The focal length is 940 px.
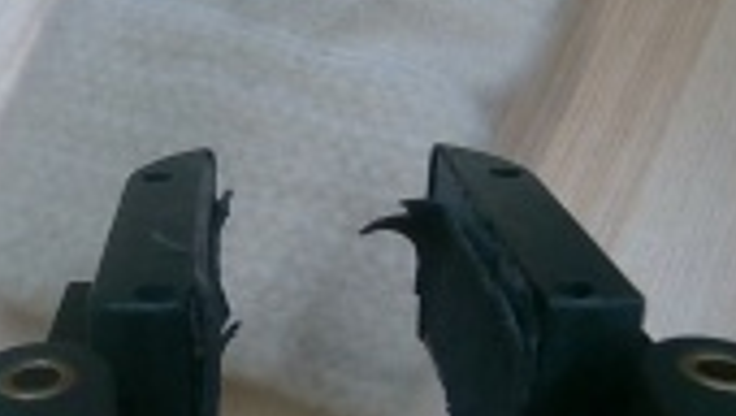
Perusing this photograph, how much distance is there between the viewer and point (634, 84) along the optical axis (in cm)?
17.9

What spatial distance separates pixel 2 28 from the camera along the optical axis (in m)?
0.16

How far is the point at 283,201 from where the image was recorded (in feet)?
0.44

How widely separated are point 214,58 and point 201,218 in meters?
0.06

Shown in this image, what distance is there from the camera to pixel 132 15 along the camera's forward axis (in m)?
0.14

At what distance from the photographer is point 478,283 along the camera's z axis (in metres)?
0.09

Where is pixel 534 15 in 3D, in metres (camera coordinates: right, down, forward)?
(0.026, -0.030, 0.154)

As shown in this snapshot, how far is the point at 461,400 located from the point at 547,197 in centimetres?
2.2

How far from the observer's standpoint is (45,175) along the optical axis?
0.13 m

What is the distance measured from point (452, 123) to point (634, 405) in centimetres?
7.0

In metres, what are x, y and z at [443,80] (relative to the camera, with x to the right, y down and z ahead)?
(0.011, -0.019, 0.144)

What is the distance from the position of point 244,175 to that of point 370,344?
3.0cm

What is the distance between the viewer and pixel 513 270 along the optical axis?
0.277 ft

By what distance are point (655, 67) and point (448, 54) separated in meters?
0.05

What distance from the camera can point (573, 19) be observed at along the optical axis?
18.3cm

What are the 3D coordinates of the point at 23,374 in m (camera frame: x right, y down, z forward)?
(-0.027, 0.013, 0.071)

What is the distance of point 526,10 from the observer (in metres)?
0.15

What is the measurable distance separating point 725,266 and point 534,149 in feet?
0.12
